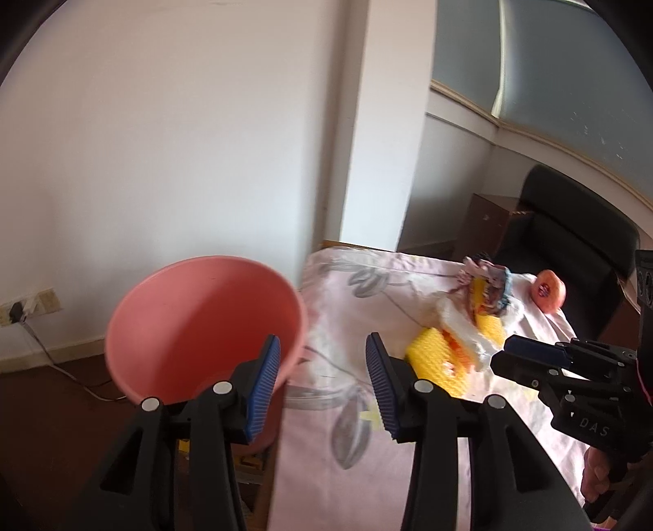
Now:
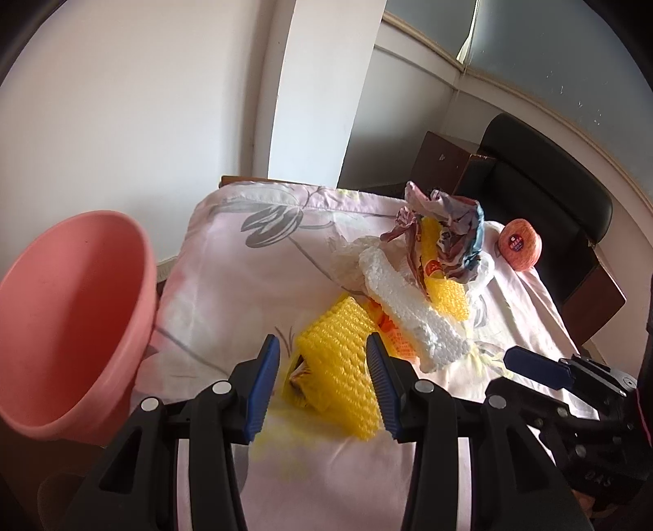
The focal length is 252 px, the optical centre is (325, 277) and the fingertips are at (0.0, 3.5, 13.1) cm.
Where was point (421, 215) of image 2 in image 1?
[473, 276]
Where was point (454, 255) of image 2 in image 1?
[493, 300]
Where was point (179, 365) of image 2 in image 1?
[325, 370]
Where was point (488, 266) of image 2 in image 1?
[518, 308]
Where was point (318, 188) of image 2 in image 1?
[397, 255]
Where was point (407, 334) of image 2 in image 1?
[466, 350]
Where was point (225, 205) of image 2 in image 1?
[332, 264]
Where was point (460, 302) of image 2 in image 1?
[497, 330]
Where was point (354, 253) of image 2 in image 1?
[432, 301]
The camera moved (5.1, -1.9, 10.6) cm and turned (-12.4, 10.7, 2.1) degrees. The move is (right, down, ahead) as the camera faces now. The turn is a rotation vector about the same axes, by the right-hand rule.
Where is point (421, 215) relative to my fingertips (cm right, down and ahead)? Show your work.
In image 1: (473, 276)
Lens distortion: too large to triangulate
Estimated depth ≈ 18.0 cm
Right of the camera ≈ 7.4 cm
Down from the camera ≈ -4.7 cm
Offset = (right, down, depth) − fingertips = (7.4, -4.7, 18.0) − (0.0, 3.5, 13.1) = (7.4, -8.2, 4.9) cm
Between the fingers? no
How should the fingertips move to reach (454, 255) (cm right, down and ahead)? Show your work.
In image 1: (493, 300)
Lens distortion: too large to triangulate
Estimated depth ≈ 14.9 cm
Right of the camera ≈ 8.5 cm
Down from the camera ≈ -1.4 cm
Offset = (right, down, depth) − fingertips = (8.5, -1.4, 14.9) − (0.0, 3.5, 13.1) = (8.5, -4.9, 1.8) cm
Between the fingers? no
